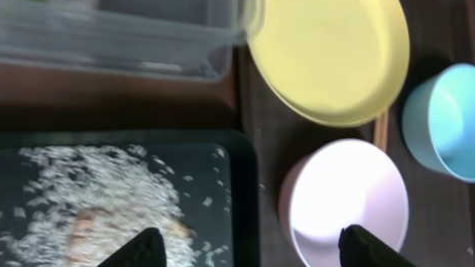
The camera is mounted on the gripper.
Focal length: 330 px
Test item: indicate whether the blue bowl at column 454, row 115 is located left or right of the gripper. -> Right, judging by the image.
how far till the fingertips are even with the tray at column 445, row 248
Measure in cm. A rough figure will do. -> 20 cm ahead.
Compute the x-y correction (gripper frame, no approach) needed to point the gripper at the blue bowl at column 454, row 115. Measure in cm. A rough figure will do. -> Go 24 cm to the right and 8 cm down.
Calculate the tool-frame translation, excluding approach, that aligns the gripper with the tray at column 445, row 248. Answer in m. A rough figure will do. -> To line the gripper up with the tray at column 445, row 248 in its own frame, it should move 0.22 m to the right and 0.21 m down.
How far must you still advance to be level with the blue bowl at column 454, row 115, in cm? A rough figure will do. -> That'd be 28 cm.
